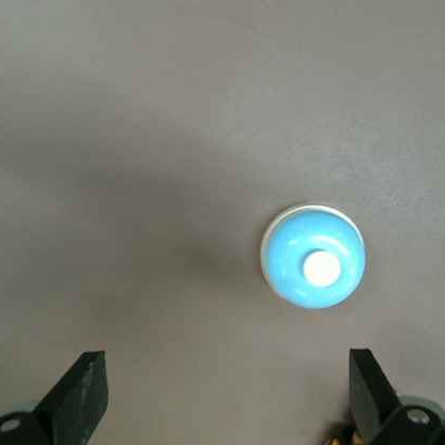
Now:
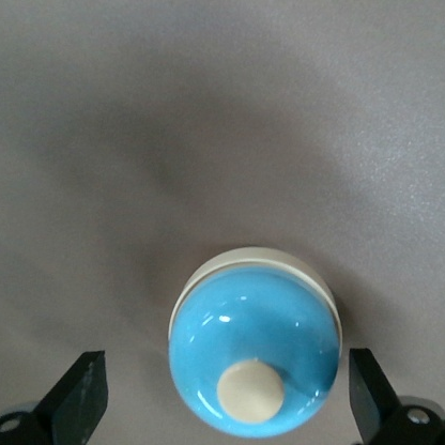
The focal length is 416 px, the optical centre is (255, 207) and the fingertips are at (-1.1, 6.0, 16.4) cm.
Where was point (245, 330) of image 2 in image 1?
[312, 240]
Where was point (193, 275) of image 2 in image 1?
[267, 228]
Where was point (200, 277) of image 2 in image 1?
[275, 224]
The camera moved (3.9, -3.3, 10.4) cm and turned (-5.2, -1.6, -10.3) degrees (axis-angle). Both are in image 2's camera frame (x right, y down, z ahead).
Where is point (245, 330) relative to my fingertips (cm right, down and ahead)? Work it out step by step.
Match in image 1: (312, 240)
Lens distortion: small
Corrected for the turn = (312, 240) rotated by (5.2, 1.6, 10.3) degrees = (320, 213)
Parallax in y = 213 - 330 = -117 px
Pixels from centre = 213 - 207 = 6 px
Depth = (focal length * move down - pixels from centre * move ahead) / parallax = (416 * (-3.3) - 6 * 10.4) / (-117) = (-1372.8 - 62.4) / (-117) = -1435.2 / (-117) = 12.3 cm
Right of the camera = (x - centre x) * depth / focal length = (245 - 255) * 12.3 / 416 = -0.3 cm
Down from the camera = (y - centre y) * depth / focal length = (330 - 207) * 12.3 / 416 = 3.6 cm
From the fingertips = (right, down, depth) - fingertips = (-0.3, 3.6, 12.3) - (-1.1, 6.0, 16.4) = (0.8, -2.4, -4.1) cm
Would closing now pinch that exact spot? no
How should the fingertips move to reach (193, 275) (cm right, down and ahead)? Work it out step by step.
Match in image 1: (267, 228)
Lens distortion: small
Corrected for the turn = (267, 228) rotated by (5.2, 1.6, 10.3) degrees = (278, 193)
Parallax in x = 278 - 193 = 85 px
Pixels from centre = 278 - 255 = 23 px
Depth = (focal length * move right - pixels from centre * move ahead) / parallax = (416 * 3.9 - 23 * 10.4) / 85 = (1622.4 - 239.2) / 85 = 1383.2 / 85 = 16.3 cm
Right of the camera = (x - centre x) * depth / focal length = (193 - 255) * 16.3 / 416 = -2.4 cm
Down from the camera = (y - centre y) * depth / focal length = (275 - 207) * 16.3 / 416 = 2.7 cm
From the fingertips = (right, down, depth) - fingertips = (-2.4, 2.7, 16.3) - (-1.1, 6.0, 16.4) = (-1.3, -3.3, -0.1) cm
Would closing now pinch that exact spot? no
